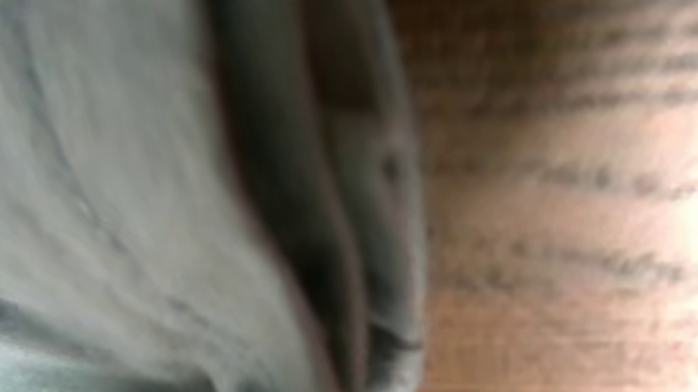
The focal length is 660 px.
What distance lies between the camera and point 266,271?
0.07 m

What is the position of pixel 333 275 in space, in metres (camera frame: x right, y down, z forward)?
(-0.002, 0.009, 0.075)

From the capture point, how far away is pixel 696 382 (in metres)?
0.08

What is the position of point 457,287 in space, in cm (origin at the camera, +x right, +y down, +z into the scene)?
(1.2, 1.1, 7.8)

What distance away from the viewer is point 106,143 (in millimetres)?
68

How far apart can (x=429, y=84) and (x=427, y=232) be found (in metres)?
0.02

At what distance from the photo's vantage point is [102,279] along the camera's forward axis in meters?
0.08

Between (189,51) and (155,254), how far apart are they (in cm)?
2.8

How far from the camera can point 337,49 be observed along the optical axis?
60 mm

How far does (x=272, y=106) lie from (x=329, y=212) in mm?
14

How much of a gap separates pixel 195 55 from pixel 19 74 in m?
0.02

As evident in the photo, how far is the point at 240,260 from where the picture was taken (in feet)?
0.24

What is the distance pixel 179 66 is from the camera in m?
0.06

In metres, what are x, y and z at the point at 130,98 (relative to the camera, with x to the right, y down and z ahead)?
(-0.022, -0.010, 0.064)

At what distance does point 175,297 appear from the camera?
0.08 meters

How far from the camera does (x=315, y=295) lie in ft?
0.25

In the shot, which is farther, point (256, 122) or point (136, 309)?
point (136, 309)

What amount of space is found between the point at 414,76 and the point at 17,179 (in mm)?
48

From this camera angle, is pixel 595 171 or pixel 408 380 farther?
pixel 408 380

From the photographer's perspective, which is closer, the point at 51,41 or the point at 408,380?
the point at 51,41
